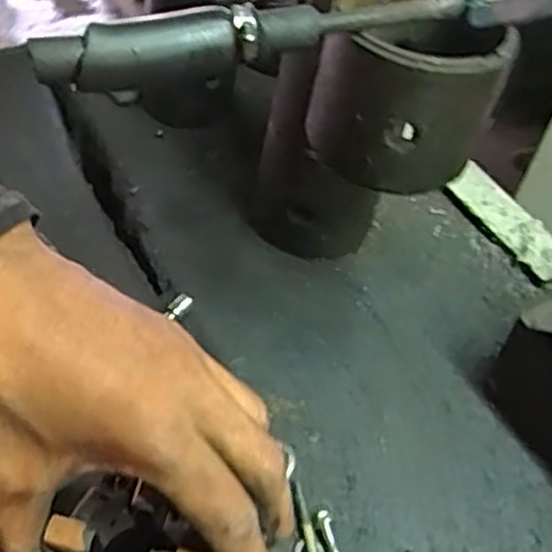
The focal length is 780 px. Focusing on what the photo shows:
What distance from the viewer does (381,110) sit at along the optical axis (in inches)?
14.56

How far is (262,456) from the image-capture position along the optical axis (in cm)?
29.5

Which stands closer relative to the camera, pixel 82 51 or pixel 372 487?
pixel 82 51

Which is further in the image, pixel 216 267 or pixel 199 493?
pixel 216 267

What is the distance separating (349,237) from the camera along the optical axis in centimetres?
54.6

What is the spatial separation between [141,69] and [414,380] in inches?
11.26

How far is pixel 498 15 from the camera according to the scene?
14.36 inches

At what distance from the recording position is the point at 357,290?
558 mm

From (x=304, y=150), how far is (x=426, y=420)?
0.181m

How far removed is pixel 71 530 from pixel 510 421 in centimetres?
30.1

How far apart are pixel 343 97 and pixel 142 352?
174 mm

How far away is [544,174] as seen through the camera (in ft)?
2.465

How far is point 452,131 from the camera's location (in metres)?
0.377

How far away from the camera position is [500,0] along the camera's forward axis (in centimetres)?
36.0

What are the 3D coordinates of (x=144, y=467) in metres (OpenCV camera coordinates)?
(-0.045, 0.065, 0.270)

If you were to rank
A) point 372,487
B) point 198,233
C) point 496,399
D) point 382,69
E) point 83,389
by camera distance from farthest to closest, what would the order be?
point 198,233 → point 496,399 → point 372,487 → point 382,69 → point 83,389

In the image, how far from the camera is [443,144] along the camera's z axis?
38.1cm

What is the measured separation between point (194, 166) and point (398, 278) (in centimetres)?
17.8

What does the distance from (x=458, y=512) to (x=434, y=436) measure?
0.148 feet

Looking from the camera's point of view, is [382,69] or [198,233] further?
[198,233]

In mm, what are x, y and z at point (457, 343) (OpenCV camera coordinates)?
(119, 43, 539)

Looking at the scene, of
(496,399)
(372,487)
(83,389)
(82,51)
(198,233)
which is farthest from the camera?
(198,233)

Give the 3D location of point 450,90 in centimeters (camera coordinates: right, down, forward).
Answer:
(7.8, -8.4, 35.4)
